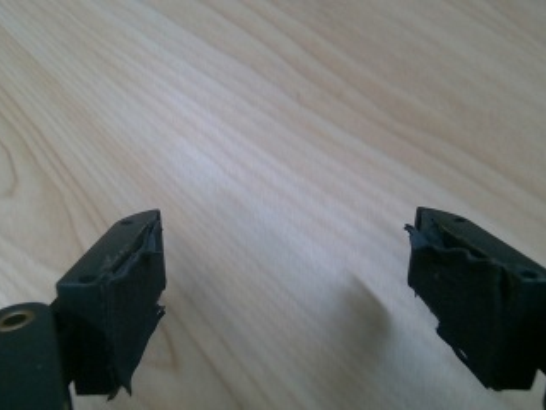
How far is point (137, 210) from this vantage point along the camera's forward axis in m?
0.120

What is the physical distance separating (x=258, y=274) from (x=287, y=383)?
3.2 cm

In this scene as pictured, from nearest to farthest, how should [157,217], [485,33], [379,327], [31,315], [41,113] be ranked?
[31,315] → [157,217] → [379,327] → [41,113] → [485,33]

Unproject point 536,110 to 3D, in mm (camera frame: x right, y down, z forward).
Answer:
(117, -42, 168)

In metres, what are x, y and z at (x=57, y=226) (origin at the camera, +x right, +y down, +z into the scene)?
(-0.068, 0.007, 0.113)

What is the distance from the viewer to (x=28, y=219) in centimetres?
11.3

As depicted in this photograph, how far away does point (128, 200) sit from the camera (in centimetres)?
12.1

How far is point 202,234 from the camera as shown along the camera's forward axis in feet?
0.390

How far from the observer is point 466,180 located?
0.474 feet

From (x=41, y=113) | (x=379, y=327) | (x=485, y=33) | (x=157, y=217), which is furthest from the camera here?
(x=485, y=33)

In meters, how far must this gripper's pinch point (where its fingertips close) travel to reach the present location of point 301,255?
0.013

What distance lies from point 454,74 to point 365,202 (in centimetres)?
8.7

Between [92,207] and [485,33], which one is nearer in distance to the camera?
[92,207]

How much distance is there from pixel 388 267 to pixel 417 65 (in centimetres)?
10.2

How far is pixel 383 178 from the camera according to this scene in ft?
0.458

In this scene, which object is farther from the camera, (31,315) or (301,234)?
(301,234)

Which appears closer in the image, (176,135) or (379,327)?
(379,327)

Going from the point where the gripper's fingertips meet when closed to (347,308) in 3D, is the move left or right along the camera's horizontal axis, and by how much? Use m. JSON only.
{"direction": "right", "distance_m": 0.019}

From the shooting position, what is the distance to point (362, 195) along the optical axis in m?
0.135

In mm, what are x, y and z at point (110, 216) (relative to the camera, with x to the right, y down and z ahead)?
(-53, 4, 118)

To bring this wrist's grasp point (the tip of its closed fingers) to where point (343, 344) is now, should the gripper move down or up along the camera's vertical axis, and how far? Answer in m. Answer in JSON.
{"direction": "down", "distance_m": 0.034}

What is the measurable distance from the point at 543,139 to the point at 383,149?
0.238 ft

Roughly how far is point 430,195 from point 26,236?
13.7 centimetres

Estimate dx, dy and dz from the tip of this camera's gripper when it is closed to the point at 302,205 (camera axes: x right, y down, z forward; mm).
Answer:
(6, -6, 17)

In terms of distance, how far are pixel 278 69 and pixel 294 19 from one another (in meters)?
0.036

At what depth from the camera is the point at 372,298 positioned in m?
0.117

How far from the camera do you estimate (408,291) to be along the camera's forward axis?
12.0 centimetres
